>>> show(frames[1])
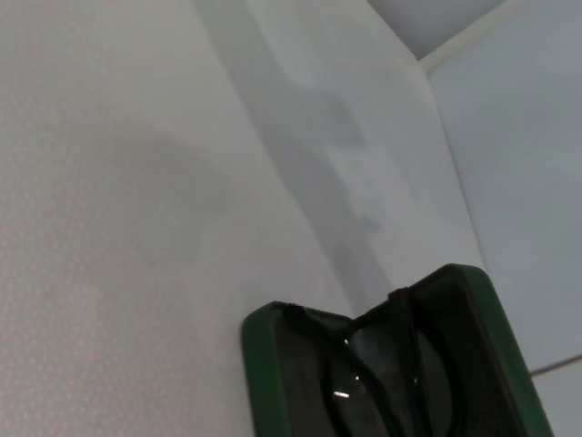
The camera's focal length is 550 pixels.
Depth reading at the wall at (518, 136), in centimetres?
49.4 cm
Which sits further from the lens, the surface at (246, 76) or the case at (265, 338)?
The surface at (246, 76)
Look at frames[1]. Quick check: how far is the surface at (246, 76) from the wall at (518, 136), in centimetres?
30.0 cm
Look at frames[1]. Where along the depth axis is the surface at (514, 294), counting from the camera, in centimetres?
44.0 cm
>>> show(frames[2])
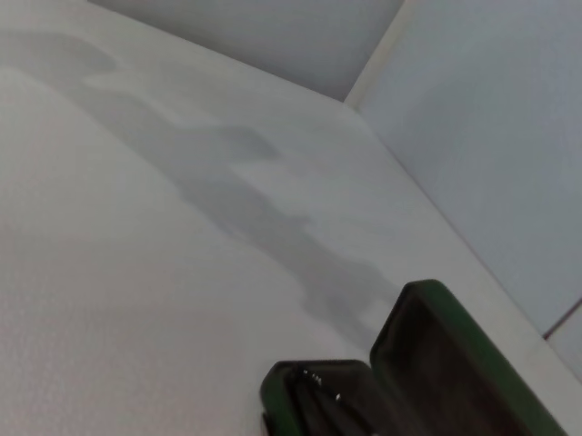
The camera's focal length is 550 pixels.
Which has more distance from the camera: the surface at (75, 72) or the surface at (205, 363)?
The surface at (75, 72)
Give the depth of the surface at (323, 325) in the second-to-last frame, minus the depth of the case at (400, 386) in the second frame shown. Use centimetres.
-3.6 cm
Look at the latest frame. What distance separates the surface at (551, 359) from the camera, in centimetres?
42.0 cm
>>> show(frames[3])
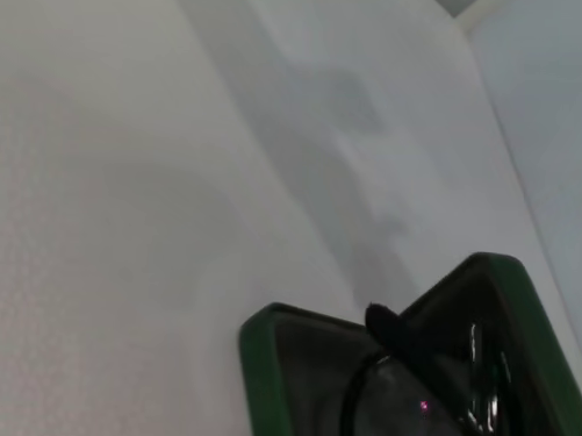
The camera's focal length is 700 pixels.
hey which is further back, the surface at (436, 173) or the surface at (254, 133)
The surface at (436, 173)
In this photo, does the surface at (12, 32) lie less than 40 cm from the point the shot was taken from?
Yep
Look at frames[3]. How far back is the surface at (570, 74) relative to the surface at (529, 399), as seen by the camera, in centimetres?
32.3 cm
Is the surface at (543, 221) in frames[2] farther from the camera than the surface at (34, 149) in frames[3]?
Yep
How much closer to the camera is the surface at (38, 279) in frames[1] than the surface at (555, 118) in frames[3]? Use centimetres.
36.7 cm
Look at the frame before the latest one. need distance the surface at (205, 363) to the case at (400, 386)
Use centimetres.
9.1 cm
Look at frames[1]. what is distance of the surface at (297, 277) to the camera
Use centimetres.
24.9 cm
